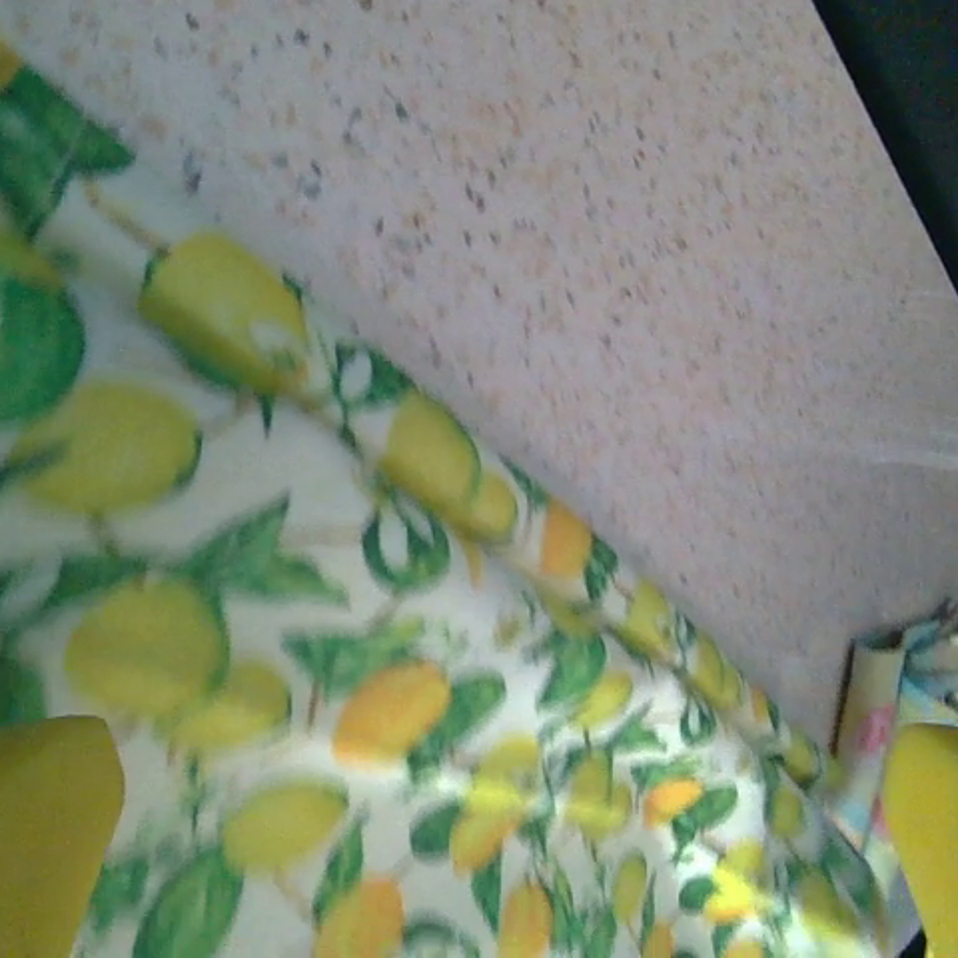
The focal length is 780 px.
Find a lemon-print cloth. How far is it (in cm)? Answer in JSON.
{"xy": [414, 723], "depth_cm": 14.4}
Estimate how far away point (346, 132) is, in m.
0.132
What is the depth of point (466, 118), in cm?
15.0
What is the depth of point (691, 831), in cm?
24.2
